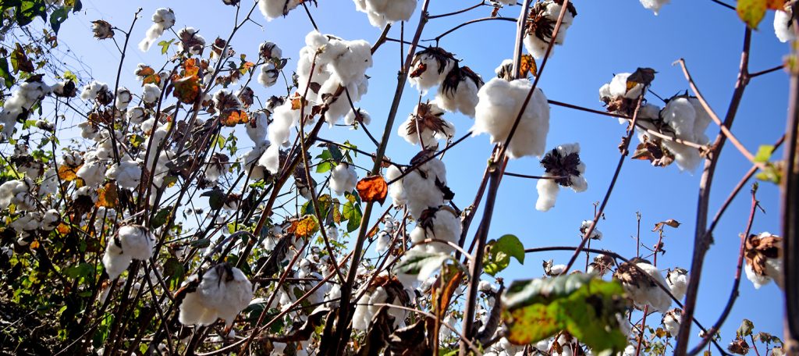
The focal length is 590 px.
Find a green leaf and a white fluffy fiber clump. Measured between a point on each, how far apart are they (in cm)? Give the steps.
Green leaf: pixel (566, 311), depth ≈ 39.6 cm
White fluffy fiber clump: pixel (506, 114), depth ≈ 59.4 cm
Difference across the image ≈ 15.4 cm
Depth difference = 59.4 - 39.6 = 19.8 cm
Total distance = sqrt(difference across the image^2 + depth difference^2) = sqrt(15.4^2 + 19.8^2) = 25.1 cm
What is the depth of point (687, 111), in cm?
67.2
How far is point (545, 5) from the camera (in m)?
0.853
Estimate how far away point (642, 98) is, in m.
0.719
